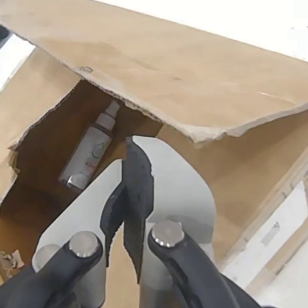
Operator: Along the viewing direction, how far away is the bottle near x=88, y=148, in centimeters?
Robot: approximately 40.8 centimeters
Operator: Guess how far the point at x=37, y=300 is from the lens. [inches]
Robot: approximately 2.7 inches
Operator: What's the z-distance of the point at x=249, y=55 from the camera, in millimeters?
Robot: approximately 177 millimeters
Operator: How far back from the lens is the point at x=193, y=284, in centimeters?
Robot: approximately 7.3 centimeters
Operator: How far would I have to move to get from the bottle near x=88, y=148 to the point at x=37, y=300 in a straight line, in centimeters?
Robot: approximately 34.7 centimeters
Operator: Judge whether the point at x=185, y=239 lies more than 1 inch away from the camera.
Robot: yes
